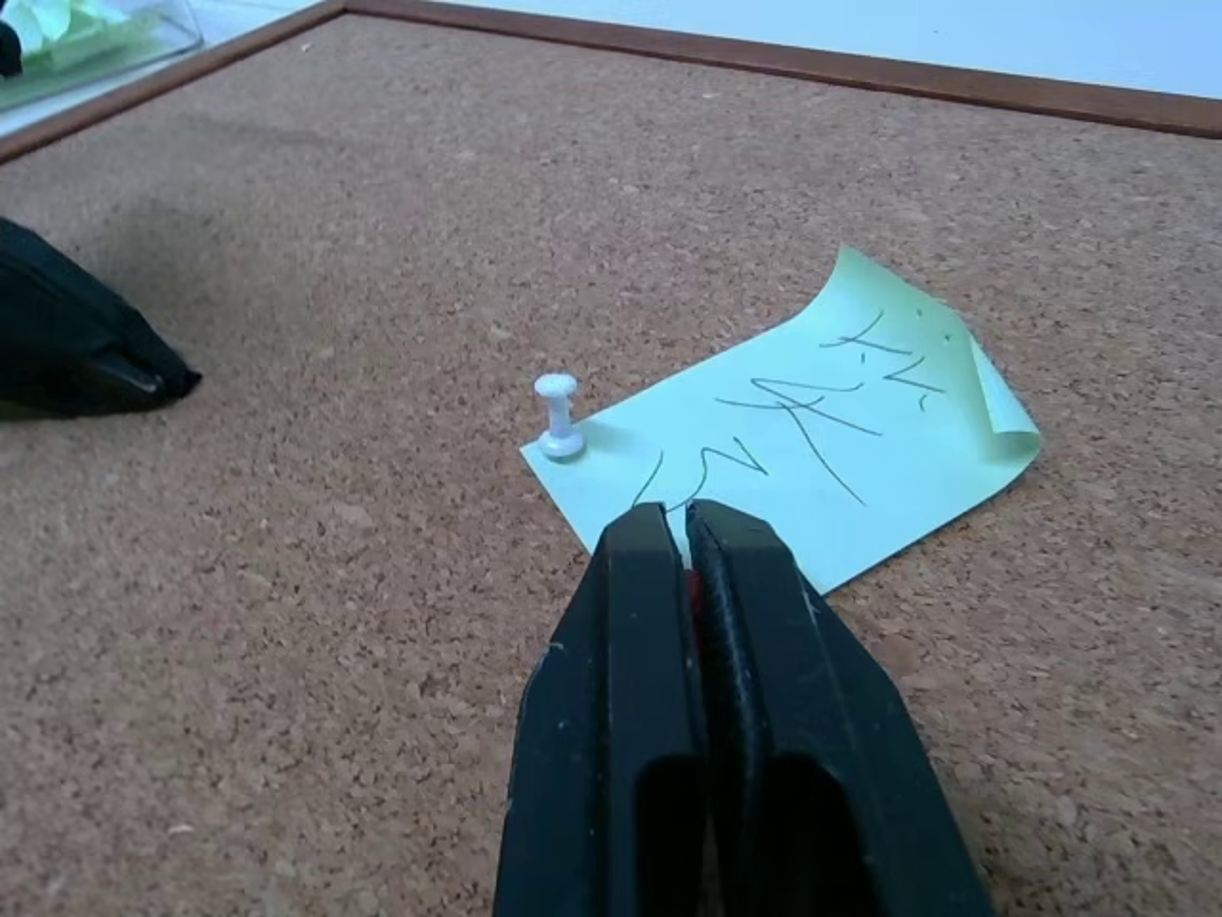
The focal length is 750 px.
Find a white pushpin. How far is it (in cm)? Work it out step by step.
Location: (560, 415)
Edges: (555, 373), (561, 460)
Size in pixels = sqrt((561 - 555)^2 + (460 - 373)^2) = 87 px
True size: about 1.5 cm
Depth = focal length * true size / size in pixels = 750 * 1.5 / 87 = 12.9 cm
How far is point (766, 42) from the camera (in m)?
0.239
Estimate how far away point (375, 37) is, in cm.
29.1
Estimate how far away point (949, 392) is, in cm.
12.7
